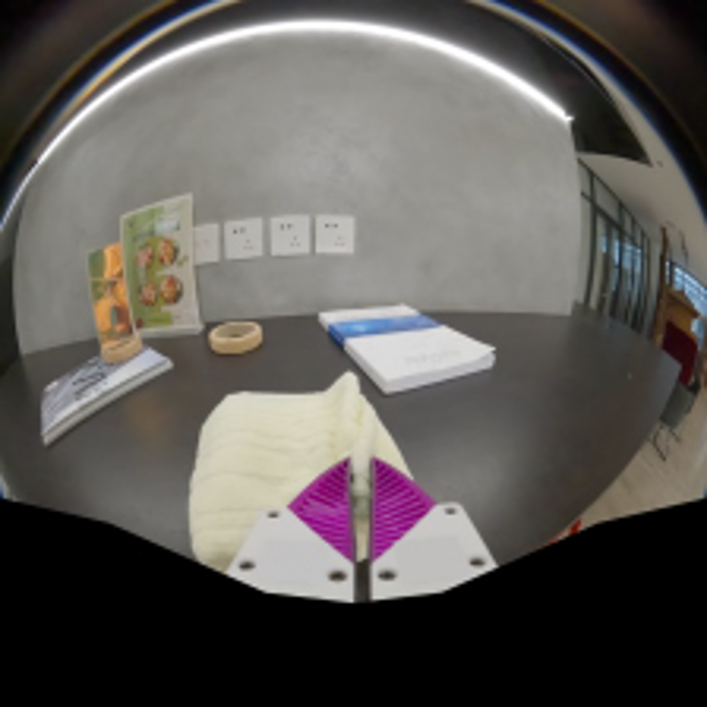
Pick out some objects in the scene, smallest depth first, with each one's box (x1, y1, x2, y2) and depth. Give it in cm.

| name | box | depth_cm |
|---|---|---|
| white blue paper stack | [319, 306, 496, 395] | 43.2 |
| tape roll | [208, 322, 262, 354] | 50.0 |
| white wall socket | [193, 224, 221, 265] | 51.9 |
| white wall socket | [224, 218, 262, 259] | 53.7 |
| white wall socket | [271, 215, 312, 256] | 56.1 |
| white wall socket | [316, 215, 357, 256] | 58.3 |

